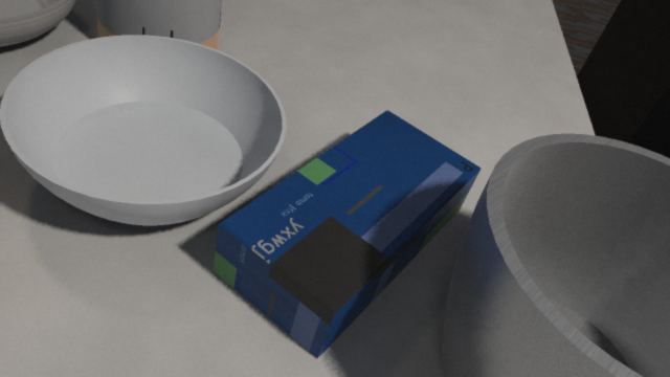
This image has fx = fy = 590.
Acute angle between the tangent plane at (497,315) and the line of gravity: 5°
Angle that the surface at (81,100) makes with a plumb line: 36°
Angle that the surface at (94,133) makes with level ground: 0°
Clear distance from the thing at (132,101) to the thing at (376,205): 0.6 cm
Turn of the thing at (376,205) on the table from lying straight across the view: 52°
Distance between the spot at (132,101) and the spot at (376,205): 13.5 cm
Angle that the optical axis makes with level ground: 42°
